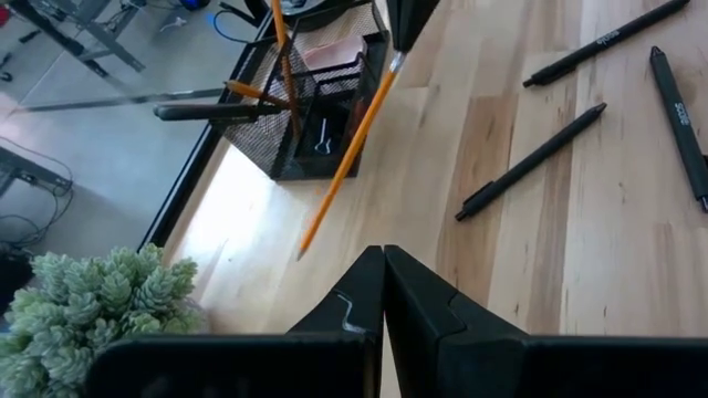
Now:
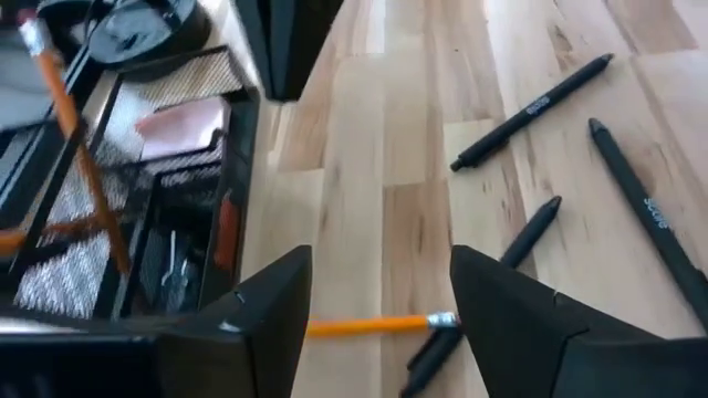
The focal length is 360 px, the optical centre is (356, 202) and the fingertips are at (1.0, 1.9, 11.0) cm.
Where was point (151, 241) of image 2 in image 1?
[313, 121]
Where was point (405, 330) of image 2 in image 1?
[467, 186]
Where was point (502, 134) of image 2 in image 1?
[572, 60]
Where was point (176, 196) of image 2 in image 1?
[329, 99]
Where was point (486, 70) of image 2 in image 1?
[573, 12]
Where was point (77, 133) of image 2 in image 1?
[285, 46]
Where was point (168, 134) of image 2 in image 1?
[325, 60]
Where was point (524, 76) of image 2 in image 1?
[607, 16]
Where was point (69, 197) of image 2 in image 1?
[277, 84]
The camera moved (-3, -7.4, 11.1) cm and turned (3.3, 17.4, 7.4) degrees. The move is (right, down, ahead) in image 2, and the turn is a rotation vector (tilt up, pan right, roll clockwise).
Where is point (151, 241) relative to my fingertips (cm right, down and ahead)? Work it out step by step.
In image 1: (313, 121)
Lens distortion: small
Corrected for the turn = (313, 121) rotated by (-3.3, -17.4, -7.4) degrees = (186, 150)
Disparity in y = 150 - 241 = -91 px
Pixels from centre = 150 - 202 = -52 px
Depth = (focal length * move down - pixels from centre * move ahead) / disparity = (360 * (-7.4) - (-52) * 11.1) / (-91) = (-2664 - (-577.2)) / (-91) = -2086.8 / (-91) = 22.9 cm
Right of the camera ≈ -13.2 cm
Down from the camera ≈ 2.5 cm
From the fingertips = (right, down, depth) - fingertips = (-13.2, 2.5, 22.9) - (1.0, 1.9, 11.0) = (-14.2, 0.6, 11.9) cm
Between the fingers? no
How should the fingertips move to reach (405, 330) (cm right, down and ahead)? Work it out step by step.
In image 1: (467, 186)
Lens distortion: small
Corrected for the turn = (467, 186) rotated by (-3.3, -17.4, -7.4) degrees = (353, 200)
Disparity in y = 200 - 330 = -130 px
Pixels from centre = 200 - 202 = -2 px
Depth = (focal length * move down - pixels from centre * move ahead) / disparity = (360 * (-7.4) - (-2) * 11.1) / (-130) = (-2664 - (-22.2)) / (-130) = -2641.8 / (-130) = 20.3 cm
Right of the camera = (x - centre x) * depth / focal length = (405 - 356) * 20.3 / 360 = 2.8 cm
Down from the camera = (y - centre y) * depth / focal length = (330 - 202) * 20.3 / 360 = 7.2 cm
From the fingertips = (right, down, depth) - fingertips = (2.8, 7.2, 20.3) - (1.0, 1.9, 11.0) = (1.8, 5.3, 9.3) cm
Between the fingers? no
